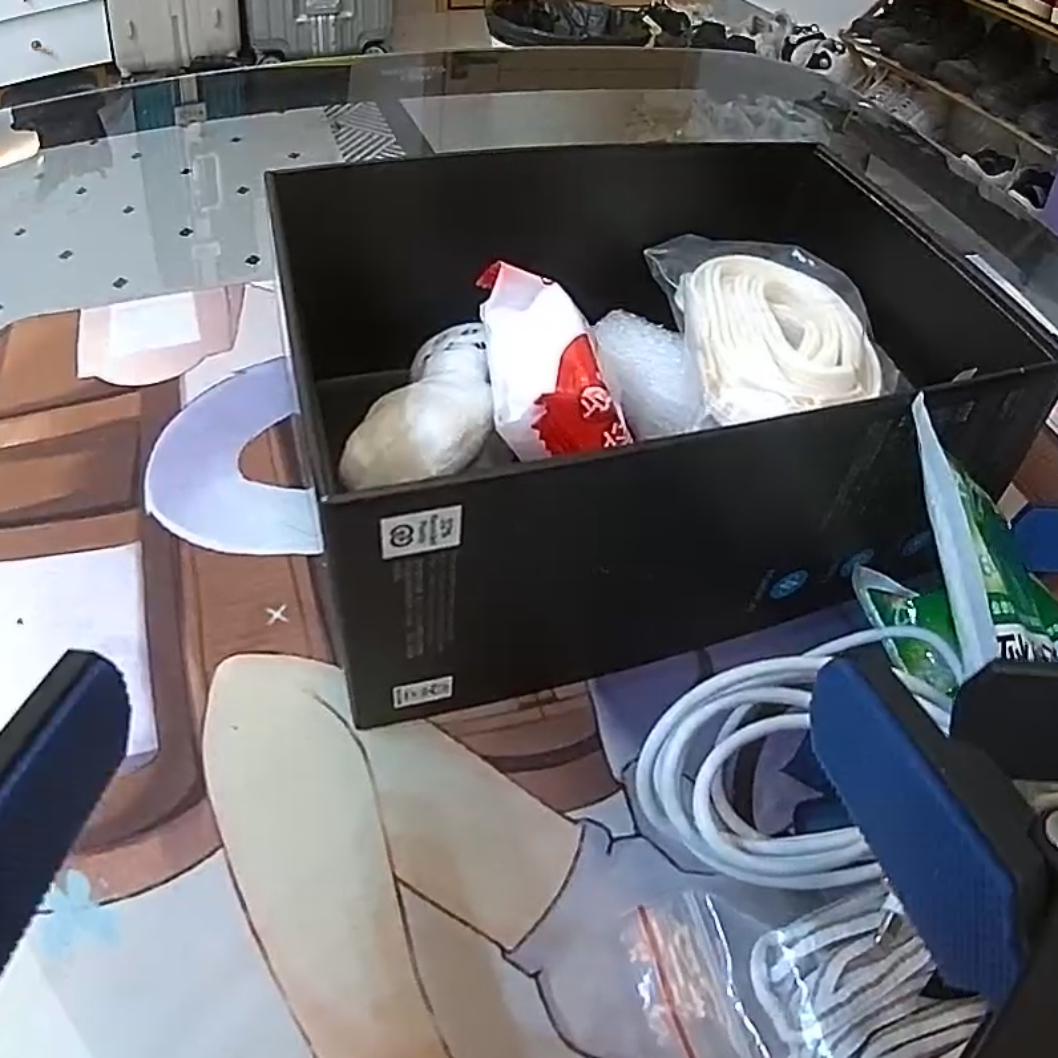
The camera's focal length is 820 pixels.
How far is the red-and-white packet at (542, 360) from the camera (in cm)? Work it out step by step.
Actual span ≈ 2.5 cm
Edges: (491, 381), (594, 340)
Span in the image = √((594 - 491)² + (381 - 340)²) = 111 px
Distance = focal length · actual span / span in the image = 820 · 2.5 / 111 = 18.5 cm
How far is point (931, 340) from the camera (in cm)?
20.4
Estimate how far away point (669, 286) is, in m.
0.23
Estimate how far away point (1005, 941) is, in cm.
5.4
